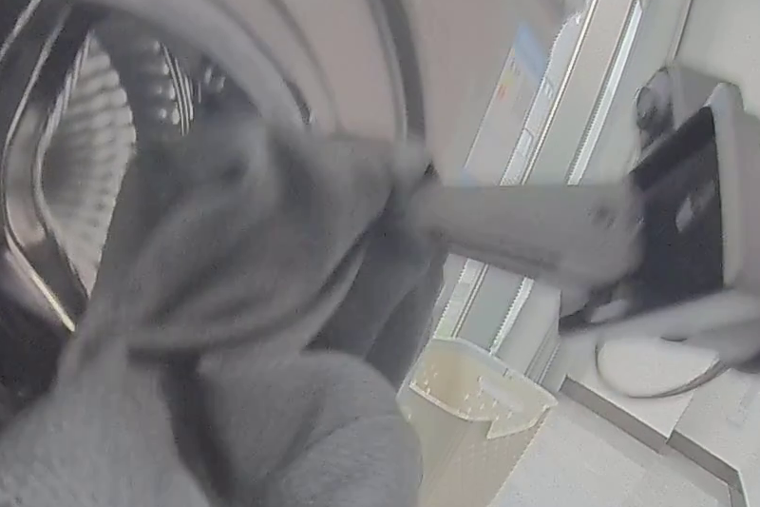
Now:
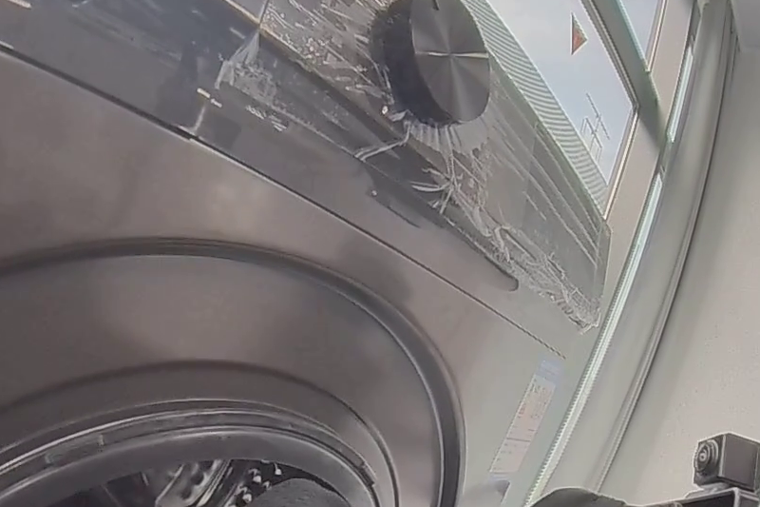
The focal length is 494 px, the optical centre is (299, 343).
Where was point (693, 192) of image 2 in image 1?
[676, 18]
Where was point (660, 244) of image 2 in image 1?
[638, 71]
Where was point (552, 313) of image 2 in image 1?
out of view
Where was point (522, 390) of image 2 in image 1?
[500, 65]
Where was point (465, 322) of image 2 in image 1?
out of view
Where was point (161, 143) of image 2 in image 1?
out of view
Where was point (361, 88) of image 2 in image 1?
out of view
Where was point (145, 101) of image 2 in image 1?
out of view
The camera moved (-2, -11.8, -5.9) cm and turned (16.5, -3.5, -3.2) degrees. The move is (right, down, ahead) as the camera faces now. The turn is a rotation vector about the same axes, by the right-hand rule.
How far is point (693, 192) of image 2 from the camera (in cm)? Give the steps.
Same point in image 1: (676, 18)
Lens distortion: too large to triangulate
Estimated depth ≈ 178.9 cm
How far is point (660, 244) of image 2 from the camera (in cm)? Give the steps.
Same point in image 1: (638, 71)
Lens distortion: too large to triangulate
Estimated depth ≈ 185.9 cm
